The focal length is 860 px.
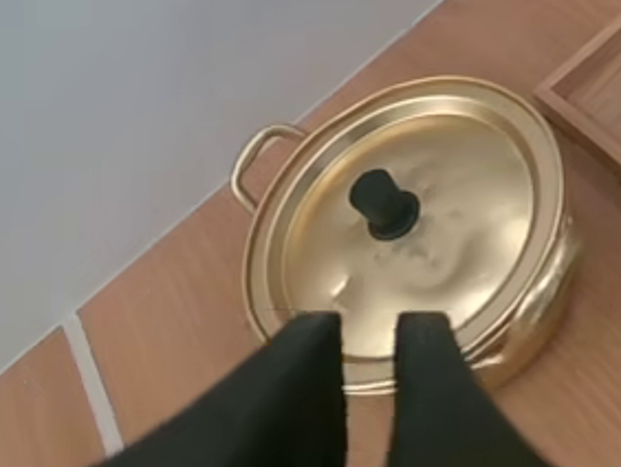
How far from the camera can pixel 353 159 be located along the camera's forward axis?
20.56 inches

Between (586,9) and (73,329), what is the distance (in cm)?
46.3

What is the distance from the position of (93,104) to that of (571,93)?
333 mm

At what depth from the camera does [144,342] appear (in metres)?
0.67

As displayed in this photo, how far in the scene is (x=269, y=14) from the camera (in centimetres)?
63.1

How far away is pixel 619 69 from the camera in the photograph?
1.745 ft

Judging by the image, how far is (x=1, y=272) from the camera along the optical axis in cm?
68.2

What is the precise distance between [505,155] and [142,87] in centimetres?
29.1

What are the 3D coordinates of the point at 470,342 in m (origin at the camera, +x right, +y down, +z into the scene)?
(0.076, 0.051, 0.405)

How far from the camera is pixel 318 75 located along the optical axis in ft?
2.21

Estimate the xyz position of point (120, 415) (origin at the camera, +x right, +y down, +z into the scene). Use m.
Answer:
(-0.128, 0.124, 0.646)

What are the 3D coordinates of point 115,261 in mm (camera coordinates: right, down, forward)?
(-148, 19, 713)

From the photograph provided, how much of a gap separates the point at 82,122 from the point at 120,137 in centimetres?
2.9

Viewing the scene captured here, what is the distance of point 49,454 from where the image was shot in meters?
0.66

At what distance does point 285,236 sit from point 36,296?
0.885 feet

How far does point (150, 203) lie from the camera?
2.272 ft

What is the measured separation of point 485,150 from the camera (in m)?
0.47

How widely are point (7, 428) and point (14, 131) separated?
227 mm
